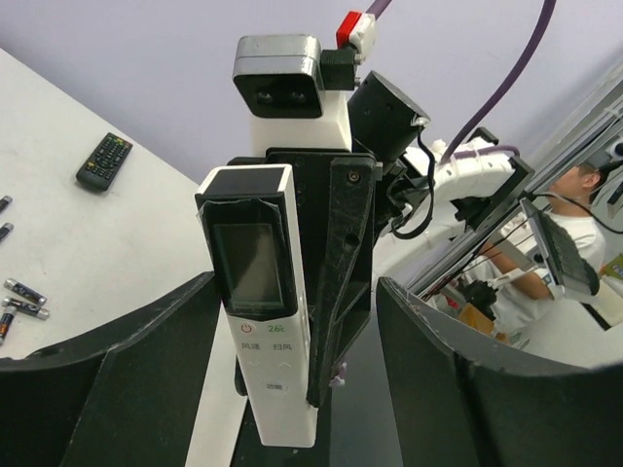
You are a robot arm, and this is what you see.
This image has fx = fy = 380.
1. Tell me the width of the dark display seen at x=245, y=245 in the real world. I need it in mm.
19
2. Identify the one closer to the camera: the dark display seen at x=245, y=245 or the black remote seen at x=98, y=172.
dark display
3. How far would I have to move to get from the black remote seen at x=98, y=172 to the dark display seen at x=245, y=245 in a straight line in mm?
560
